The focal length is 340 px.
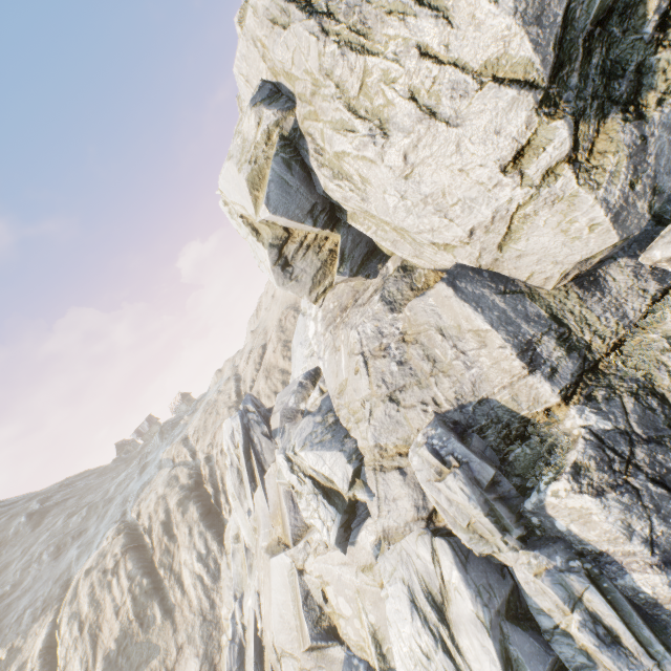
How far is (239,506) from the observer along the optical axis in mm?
23234

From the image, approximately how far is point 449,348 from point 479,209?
15.5 feet

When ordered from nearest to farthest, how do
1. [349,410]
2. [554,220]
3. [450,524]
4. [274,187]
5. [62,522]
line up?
[554,220] < [450,524] < [274,187] < [349,410] < [62,522]

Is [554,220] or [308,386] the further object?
[308,386]

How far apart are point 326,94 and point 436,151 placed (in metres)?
4.46

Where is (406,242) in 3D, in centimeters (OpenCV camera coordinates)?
(270, -353, 1278)

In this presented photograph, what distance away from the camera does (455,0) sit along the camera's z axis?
759cm

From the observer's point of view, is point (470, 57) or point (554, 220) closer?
point (470, 57)

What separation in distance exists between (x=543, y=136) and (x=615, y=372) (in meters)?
6.56

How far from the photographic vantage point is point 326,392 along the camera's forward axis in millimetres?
17844

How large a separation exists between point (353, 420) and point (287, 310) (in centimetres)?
2842

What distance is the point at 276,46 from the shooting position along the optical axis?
460 inches

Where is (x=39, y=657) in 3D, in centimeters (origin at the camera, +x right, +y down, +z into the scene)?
(-2553, 2779, 2892)

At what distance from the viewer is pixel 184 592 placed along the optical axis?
1011 inches

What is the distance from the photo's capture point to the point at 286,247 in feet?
54.9

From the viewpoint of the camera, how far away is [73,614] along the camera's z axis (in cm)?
3014

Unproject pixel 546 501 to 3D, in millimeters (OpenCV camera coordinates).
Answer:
(5962, 4690, 9469)

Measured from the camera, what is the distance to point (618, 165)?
7785 millimetres

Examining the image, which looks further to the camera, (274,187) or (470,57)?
(274,187)

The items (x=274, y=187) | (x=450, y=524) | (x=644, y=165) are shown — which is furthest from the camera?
(x=274, y=187)

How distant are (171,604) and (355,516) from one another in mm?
21773

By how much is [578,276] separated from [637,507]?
6262 millimetres

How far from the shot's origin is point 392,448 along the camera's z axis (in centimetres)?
1337
